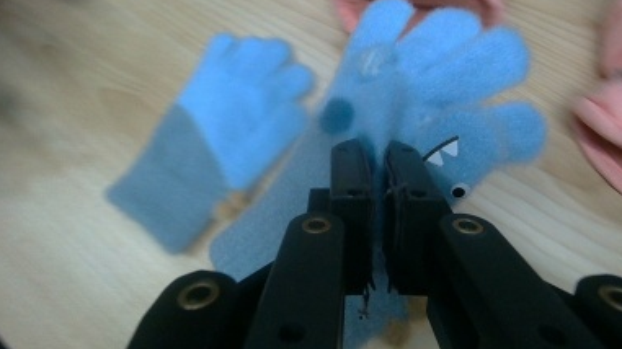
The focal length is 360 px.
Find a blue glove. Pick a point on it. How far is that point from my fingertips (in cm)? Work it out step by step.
Where the fingertips would meet: at (363, 175), depth ≈ 11.2 cm
Blue glove: at (234, 121), depth ≈ 20.2 cm
Forward = object depth - fingertip depth = 20.2 - 11.2 = 9.0 cm
Right of the fingertips ≈ -6.7 cm
Down from the fingertips ≈ -2.5 cm
Straight-line distance = sqrt(forward^2 + right^2 + down^2) = sqrt(9.0^2 + (-6.7)^2 + (-2.5)^2) = 11.5 cm
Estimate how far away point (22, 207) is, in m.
0.203
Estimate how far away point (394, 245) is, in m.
0.080
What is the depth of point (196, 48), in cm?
23.5
